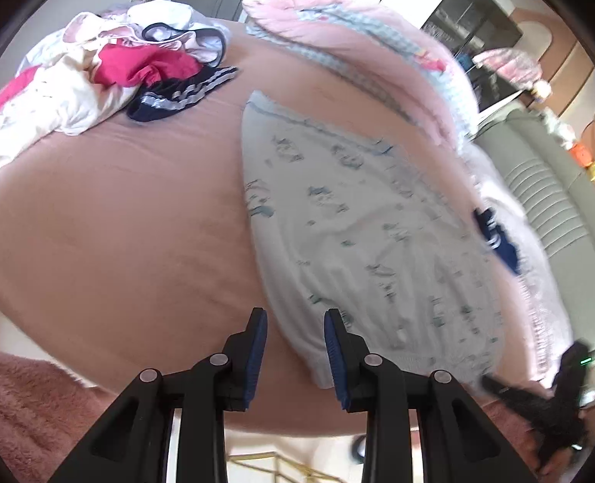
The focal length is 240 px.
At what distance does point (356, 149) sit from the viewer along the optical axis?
0.335 meters

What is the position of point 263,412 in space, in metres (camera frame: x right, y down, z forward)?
(-0.020, 0.100, 0.113)

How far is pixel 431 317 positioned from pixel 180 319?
0.218m

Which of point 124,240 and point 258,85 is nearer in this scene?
point 124,240

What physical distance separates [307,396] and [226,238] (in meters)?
0.123

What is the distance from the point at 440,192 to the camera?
0.425 m

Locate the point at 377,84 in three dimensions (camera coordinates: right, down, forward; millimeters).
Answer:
(274, -542, 655)

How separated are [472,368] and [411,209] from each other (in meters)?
0.222

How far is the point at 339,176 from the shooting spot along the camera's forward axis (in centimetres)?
26.7

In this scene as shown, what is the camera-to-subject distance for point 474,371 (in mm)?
186

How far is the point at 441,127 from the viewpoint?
2.180 feet

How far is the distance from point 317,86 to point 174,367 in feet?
1.916

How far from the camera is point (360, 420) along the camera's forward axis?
0.429ft

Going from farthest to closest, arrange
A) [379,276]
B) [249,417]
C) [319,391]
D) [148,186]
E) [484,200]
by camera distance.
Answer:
[484,200], [379,276], [148,186], [319,391], [249,417]

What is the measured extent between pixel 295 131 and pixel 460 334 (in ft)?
1.062

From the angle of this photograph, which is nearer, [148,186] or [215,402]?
[215,402]

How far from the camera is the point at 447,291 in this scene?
23.8 centimetres

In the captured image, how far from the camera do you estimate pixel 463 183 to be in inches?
23.28

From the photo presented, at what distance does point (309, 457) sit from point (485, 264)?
0.620 metres

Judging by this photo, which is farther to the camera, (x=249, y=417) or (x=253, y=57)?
(x=253, y=57)

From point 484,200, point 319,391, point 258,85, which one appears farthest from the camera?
point 484,200

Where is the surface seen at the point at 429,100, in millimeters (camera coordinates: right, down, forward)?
(442, -479, 605)

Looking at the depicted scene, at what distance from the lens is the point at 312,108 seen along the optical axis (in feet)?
1.231
